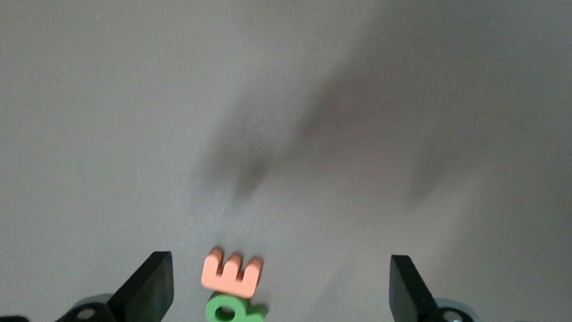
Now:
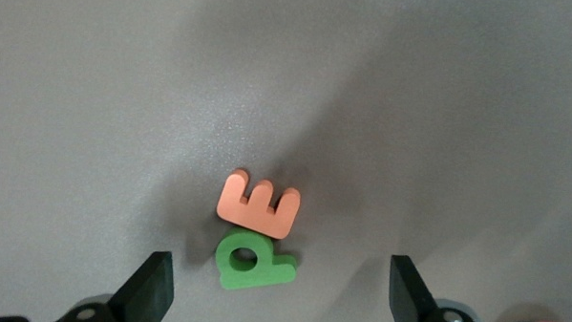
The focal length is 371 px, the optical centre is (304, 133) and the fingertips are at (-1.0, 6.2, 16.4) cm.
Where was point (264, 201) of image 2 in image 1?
[234, 272]
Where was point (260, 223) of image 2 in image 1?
[232, 287]
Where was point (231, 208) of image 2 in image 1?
[211, 280]
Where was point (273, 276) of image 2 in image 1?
out of view
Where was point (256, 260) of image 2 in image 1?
[234, 314]
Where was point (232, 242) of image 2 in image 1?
[215, 302]
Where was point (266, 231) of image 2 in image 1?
[238, 293]
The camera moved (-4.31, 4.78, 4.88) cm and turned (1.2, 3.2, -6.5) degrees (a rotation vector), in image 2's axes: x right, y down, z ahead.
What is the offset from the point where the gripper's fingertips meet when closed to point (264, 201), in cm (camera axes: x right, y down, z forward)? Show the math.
Match in image 1: (234, 272)
Lens distortion: small
Without the rotation = (234, 272) rotated by (-1.2, -3.2, 6.5) degrees = (196, 273)
Parallax in y = 273 - 201 = 72 px
Pixels from centre = 273 - 133 = 140 px
Depth = (focal length × move down - pixels from centre × move ahead) / parallax = (371 × 4.78 - 140 × 4.88) / 72 = (1773.38 - 683.2) / 72 = 1090.18 / 72 = 15.1 cm
Right of the camera = (x - centre x) × depth / focal length = (264 - 304) × 15.1 / 371 = -1.6 cm
Down from the camera = (y - centre y) × depth / focal length = (201 - 133) × 15.1 / 371 = 2.8 cm
Offset = (right, down, depth) - fingertips = (-1.6, 2.8, 15.1) - (-1.0, 6.2, 16.4) = (-0.6, -3.4, -1.3) cm
If I closed now, would that point be between the fingertips? no
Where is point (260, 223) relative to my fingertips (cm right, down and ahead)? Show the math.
Match in image 1: (232, 287)
Lens distortion: small
Without the rotation = (232, 287) rotated by (-1.2, -3.2, 6.5) degrees = (192, 288)
Parallax in x = 192 - 260 = -68 px
Pixels from centre = 192 - 304 = -112 px
Depth = (focal length × move right - pixels from centre × move ahead) / parallax = (371 × (-4.31) - (-112) × 4.88) / (-68) = (-1599.01 - (-546.56)) / (-68) = -1052.45 / (-68) = 15.5 cm
Right of the camera = (x - centre x) × depth / focal length = (260 - 304) × 15.5 / 371 = -1.8 cm
Down from the camera = (y - centre y) × depth / focal length = (223 - 133) × 15.5 / 371 = 3.8 cm
Offset = (right, down, depth) - fingertips = (-1.8, 3.8, 15.5) - (-1.0, 6.2, 16.4) = (-0.8, -2.4, -0.9) cm
If I closed now, would that point be between the fingertips? no
